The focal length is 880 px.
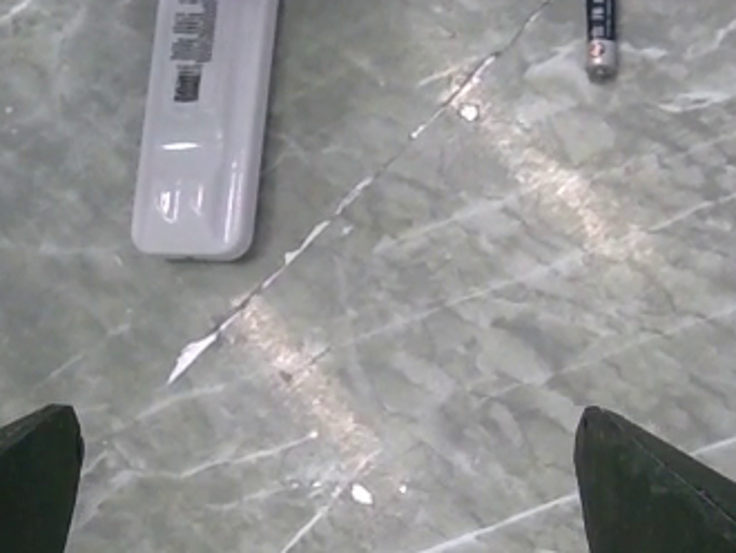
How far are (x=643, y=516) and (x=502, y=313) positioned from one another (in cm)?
19.2

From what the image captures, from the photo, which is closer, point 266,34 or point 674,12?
point 674,12

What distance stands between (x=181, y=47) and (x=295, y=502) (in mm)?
177

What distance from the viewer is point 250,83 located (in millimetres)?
333

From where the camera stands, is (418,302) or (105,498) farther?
(105,498)

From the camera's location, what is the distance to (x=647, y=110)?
0.30 metres

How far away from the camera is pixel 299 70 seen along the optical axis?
34.7 cm

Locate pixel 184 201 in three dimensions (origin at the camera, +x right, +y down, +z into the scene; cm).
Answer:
(-6.9, -2.8, 33.2)

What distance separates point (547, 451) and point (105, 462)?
174 millimetres

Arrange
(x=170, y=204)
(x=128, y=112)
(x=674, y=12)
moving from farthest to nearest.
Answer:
(x=128, y=112)
(x=170, y=204)
(x=674, y=12)

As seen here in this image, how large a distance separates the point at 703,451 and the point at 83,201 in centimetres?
26.0

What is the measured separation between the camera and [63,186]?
37.5 cm

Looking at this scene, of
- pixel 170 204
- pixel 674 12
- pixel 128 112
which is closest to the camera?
pixel 674 12

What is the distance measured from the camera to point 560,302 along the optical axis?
0.30 metres

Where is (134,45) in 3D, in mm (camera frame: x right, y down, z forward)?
(-99, -98, 375)

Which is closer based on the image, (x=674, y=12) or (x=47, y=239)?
(x=674, y=12)

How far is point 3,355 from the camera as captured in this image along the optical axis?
14.57 inches

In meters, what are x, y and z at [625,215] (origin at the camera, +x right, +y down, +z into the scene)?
(0.086, -0.020, 0.297)

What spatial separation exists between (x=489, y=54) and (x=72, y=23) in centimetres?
18.9

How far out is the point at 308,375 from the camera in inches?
12.74

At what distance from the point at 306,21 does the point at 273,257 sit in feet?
0.31

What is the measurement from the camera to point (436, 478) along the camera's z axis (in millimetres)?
302

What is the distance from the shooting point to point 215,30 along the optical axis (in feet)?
1.10
